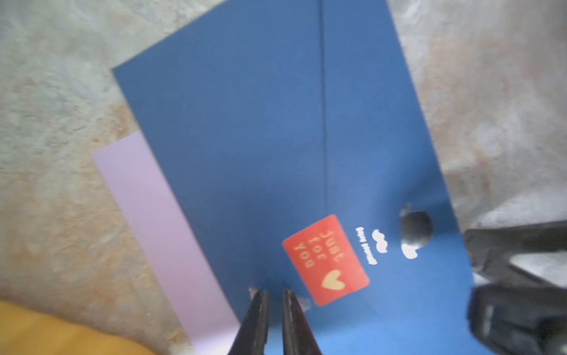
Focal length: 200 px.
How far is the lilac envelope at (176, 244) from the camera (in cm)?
9.4
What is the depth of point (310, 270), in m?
0.095
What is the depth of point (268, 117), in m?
0.087
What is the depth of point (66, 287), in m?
0.094
